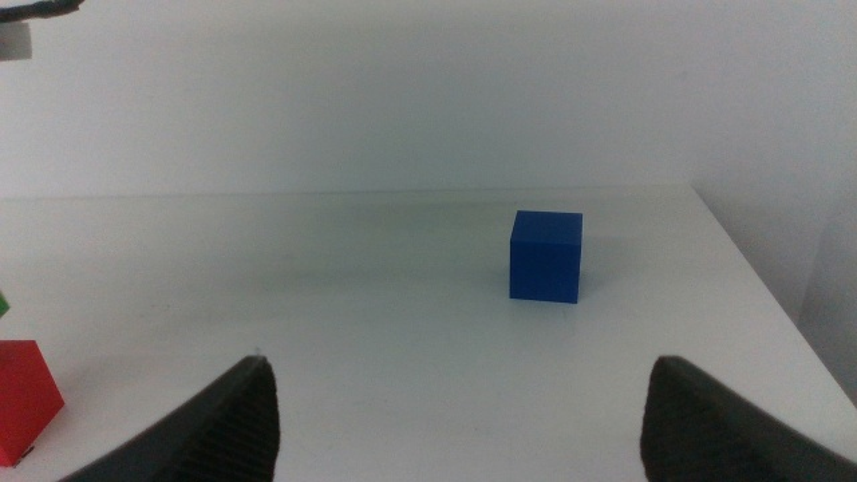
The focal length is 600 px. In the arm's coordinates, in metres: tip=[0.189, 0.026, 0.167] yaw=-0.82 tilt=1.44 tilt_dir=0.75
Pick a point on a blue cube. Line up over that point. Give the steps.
Blue cube: pixel (547, 257)
Spot straight below the gripper: below the picture
Error right in the picture ≈ 0.074 m
Error up in the picture ≈ 0.287 m
Picture right, in the arm's axes = (cos(yaw), sin(yaw)) = (cos(-0.82), sin(-0.82)) = (0.682, -0.731)
Picture up, in the arm's axes = (-sin(yaw), cos(yaw)) = (0.731, 0.682)
Move = error right · picture right + error up · picture up = 0.074 · (0.682, -0.731) + 0.287 · (0.731, 0.682) = (0.260, 0.142) m
Target = tip + move = (0.189, 0.026) + (0.260, 0.142) = (0.449, 0.168) m
Length of the move = √(0.260² + 0.142²) = 0.296 m
Lined up before the move (within 0.02 m)? 0.296 ≥ 0.02, so no
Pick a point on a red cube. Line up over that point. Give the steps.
Red cube: pixel (24, 398)
Spot straight below the gripper: below the picture
Error right in the picture ≈ -0.236 m
Error up in the picture ≈ 0.168 m
Picture right, in the arm's axes = (cos(yaw), sin(yaw)) = (cos(-0.82), sin(-0.82)) = (0.682, -0.731)
Picture up, in the arm's axes = (-sin(yaw), cos(yaw)) = (0.731, 0.682)
Move = error right · picture right + error up · picture up = -0.236 · (0.682, -0.731) + 0.168 · (0.731, 0.682) = (-0.038, 0.287) m
Target = tip + move = (0.189, 0.026) + (-0.038, 0.287) = (0.151, 0.313) m
Length of the move = √((-0.038)² + 0.287²) = 0.290 m
Lined up before the move (within 0.02 m)? 0.290 ≥ 0.02, so no
